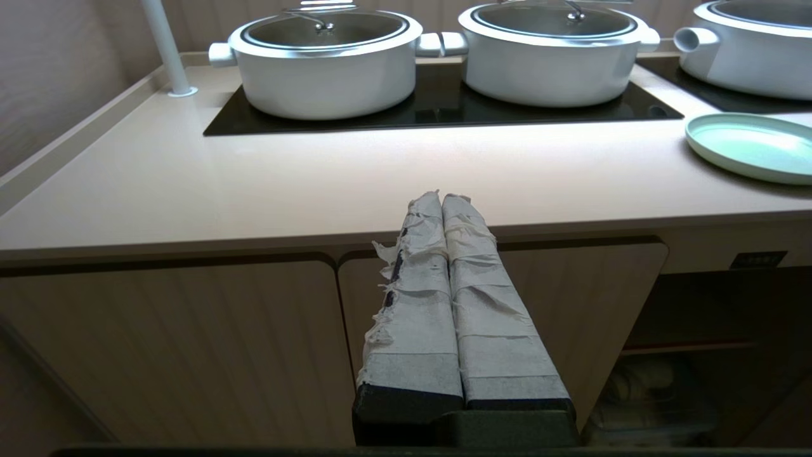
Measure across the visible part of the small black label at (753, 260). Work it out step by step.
Physical size: about 6.8 cm
Edge pixels: (733, 261), (782, 259)
Size in pixels = sqrt((782 - 733)^2 + (261 - 259)^2) = 49 px
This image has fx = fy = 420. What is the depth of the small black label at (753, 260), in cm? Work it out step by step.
Distance = focal length * physical size / size in pixels = 420 * 6.8 / 49 = 58.3 cm
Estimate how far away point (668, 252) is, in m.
0.514
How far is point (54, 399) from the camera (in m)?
0.721
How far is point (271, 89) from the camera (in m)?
0.695
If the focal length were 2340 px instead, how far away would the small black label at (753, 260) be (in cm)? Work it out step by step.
Distance = focal length * physical size / size in pixels = 2340 * 6.8 / 49 = 324.7 cm
